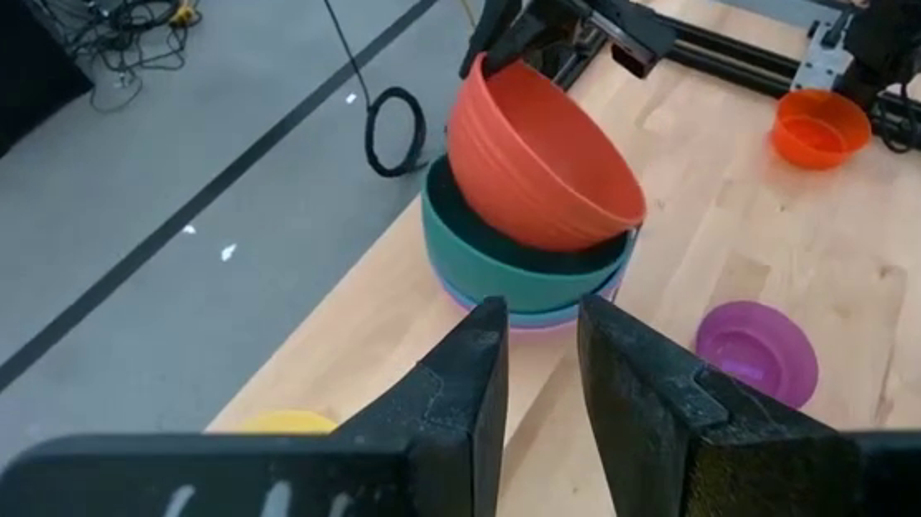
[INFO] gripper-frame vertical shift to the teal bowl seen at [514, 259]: 8.8 centimetres down
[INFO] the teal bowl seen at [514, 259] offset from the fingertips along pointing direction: 23.1 centimetres
